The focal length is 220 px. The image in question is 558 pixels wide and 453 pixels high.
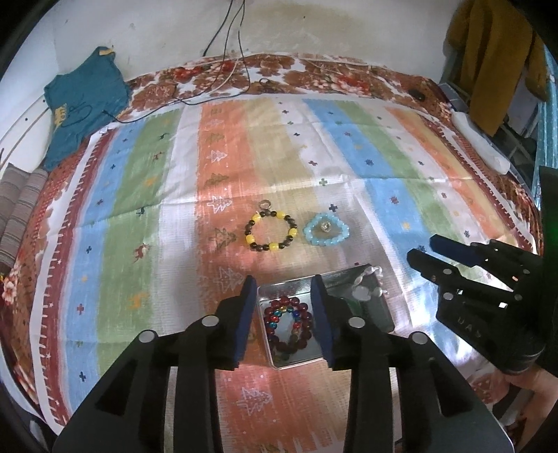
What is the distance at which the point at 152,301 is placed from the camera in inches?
9.67

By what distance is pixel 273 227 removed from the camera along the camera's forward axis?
33.6 cm

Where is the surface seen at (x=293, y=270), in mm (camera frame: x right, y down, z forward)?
(16, 57, 301)

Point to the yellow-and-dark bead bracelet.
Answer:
(271,230)

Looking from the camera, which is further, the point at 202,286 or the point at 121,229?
the point at 121,229

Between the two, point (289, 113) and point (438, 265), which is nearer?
point (438, 265)

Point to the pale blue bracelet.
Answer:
[326,234]

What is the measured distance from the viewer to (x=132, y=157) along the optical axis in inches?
15.77

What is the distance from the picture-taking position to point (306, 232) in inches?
13.13

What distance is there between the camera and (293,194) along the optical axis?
0.372 metres

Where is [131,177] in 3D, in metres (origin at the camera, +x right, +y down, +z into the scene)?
(-0.324, -0.112, 0.366)

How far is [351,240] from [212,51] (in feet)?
3.115

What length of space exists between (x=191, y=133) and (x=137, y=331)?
0.438 meters

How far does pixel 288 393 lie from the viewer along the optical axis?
0.199 meters

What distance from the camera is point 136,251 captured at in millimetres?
284

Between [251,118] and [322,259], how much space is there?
40.8 cm

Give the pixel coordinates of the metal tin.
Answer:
(289,360)

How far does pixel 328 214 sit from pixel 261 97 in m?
0.472

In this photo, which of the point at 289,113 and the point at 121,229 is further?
the point at 289,113

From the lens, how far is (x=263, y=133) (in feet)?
1.537
